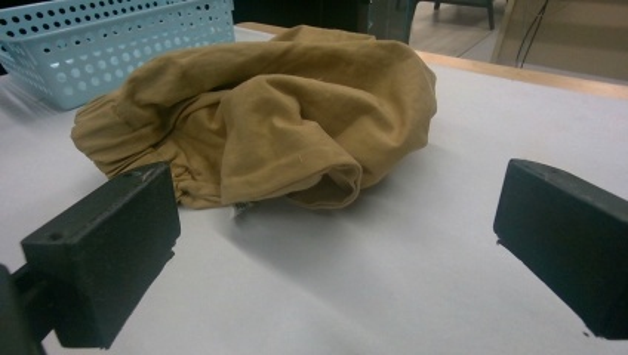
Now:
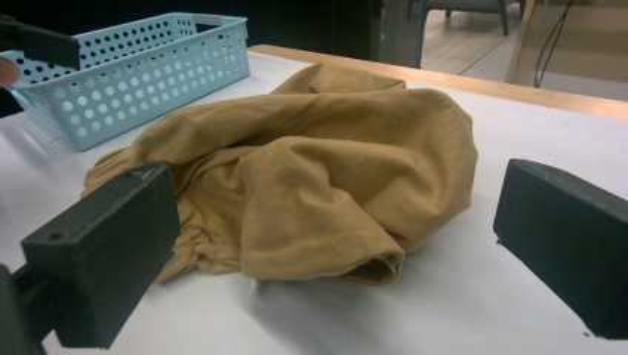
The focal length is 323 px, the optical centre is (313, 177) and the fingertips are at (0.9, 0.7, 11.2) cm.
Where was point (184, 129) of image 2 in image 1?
[170, 70]
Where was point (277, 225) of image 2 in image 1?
[253, 149]
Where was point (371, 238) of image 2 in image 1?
[332, 152]
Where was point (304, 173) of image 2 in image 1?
[277, 102]
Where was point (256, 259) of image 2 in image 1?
[234, 183]
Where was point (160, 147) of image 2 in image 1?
[147, 87]
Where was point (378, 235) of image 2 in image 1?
[339, 151]
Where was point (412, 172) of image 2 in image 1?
[375, 110]
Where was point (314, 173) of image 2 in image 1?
[286, 102]
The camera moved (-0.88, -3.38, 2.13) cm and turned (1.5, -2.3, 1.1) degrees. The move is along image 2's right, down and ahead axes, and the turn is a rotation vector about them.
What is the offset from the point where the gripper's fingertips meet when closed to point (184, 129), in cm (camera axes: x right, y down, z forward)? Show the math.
Same point in image 1: (170, 70)
Lens distortion: small
Corrected for the turn = (170, 70) rotated by (-1.5, 2.3, -1.1) degrees = (184, 84)
Shift in y = 84 - 129 = -45 px
Pixels from centre = 84 - 177 = -93 px
Depth = (focal length × move down - pixels from centre × move ahead) / shift = (323 × (-3.38) - (-93) × 2.13) / (-45) = (-1091.74 - (-198.09)) / (-45) = -893.65 / (-45) = 19.9 cm
Right of the camera = (x - centre x) × depth / focal length = (184 - 313) × 19.9 / 323 = -7.9 cm
Down from the camera = (y - centre y) × depth / focal length = (129 - 177) × 19.9 / 323 = -3.0 cm
From the fingertips = (right, down, depth) - fingertips = (-7.9, -3.0, 19.9) - (0.9, 0.7, 11.2) = (-8.8, -3.7, 8.7) cm
Between the fingers? no
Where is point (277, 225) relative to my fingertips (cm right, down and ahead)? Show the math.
Same point in image 1: (253, 149)
Lens distortion: small
Corrected for the turn = (253, 149) rotated by (-1.5, 2.3, -1.1) degrees = (266, 159)
Shift in y = 159 - 225 = -66 px
Pixels from centre = 159 - 177 = -18 px
Depth = (focal length × move down - pixels from centre × move ahead) / shift = (323 × (-3.38) - (-18) × 2.13) / (-66) = (-1091.74 - (-38.34)) / (-66) = -1053.4 / (-66) = 16.0 cm
Right of the camera = (x - centre x) × depth / focal length = (277 - 313) × 16.0 / 323 = -1.8 cm
Down from the camera = (y - centre y) × depth / focal length = (225 - 177) × 16.0 / 323 = 2.4 cm
From the fingertips = (right, down, depth) - fingertips = (-1.8, 2.4, 16.0) - (0.9, 0.7, 11.2) = (-2.7, 1.7, 4.8) cm
Between the fingers? no
